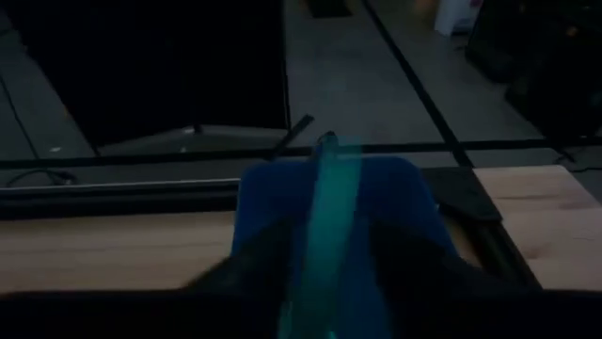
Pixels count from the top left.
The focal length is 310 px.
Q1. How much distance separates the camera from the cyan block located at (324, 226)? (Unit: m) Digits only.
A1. 0.089

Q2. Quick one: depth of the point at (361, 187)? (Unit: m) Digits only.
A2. 0.229

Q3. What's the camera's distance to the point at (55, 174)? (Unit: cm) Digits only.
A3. 150.1

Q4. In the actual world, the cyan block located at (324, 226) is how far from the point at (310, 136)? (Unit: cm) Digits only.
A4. 162.9

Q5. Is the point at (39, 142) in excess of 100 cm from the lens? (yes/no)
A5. yes

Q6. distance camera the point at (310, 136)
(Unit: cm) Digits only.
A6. 170.3

